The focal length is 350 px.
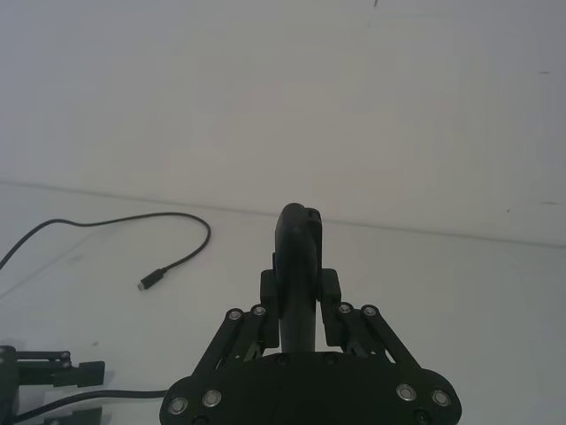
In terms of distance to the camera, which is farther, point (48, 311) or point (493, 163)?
point (493, 163)

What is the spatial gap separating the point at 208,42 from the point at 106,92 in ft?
0.649

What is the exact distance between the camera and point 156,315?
0.403m

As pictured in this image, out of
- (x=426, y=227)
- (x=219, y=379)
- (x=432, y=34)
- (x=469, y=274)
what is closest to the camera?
(x=219, y=379)

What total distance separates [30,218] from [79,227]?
97 millimetres

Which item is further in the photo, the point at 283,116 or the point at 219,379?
the point at 283,116

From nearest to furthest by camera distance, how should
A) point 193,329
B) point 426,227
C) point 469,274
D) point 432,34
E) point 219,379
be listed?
point 219,379, point 193,329, point 432,34, point 469,274, point 426,227

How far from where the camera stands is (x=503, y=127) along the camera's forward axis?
47.5cm

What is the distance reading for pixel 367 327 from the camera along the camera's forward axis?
0.141 meters

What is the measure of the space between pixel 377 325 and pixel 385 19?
427 millimetres

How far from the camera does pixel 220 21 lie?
18.69 inches

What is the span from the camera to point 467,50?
1.438ft

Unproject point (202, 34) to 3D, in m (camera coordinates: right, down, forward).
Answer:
(-0.117, -0.252, 0.487)

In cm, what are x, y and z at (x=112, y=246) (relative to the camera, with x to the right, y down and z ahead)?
(-25.3, 5.0, 50.9)

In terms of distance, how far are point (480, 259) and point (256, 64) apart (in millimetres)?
437

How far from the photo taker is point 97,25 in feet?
1.668

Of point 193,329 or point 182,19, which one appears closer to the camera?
point 193,329

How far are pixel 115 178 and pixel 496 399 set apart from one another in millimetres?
652

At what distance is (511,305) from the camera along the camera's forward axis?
1.447 ft

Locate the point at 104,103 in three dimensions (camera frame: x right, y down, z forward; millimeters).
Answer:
(-296, -180, 568)

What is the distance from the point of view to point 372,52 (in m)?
0.460

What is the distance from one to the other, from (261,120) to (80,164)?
1.192ft

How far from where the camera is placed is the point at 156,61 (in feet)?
1.701
